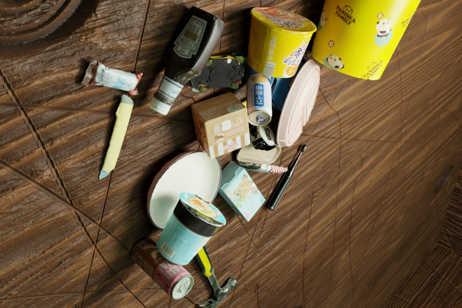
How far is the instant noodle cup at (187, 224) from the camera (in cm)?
91.8
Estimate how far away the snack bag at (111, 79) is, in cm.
73.2
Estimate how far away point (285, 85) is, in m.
1.04
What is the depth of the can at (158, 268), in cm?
92.2
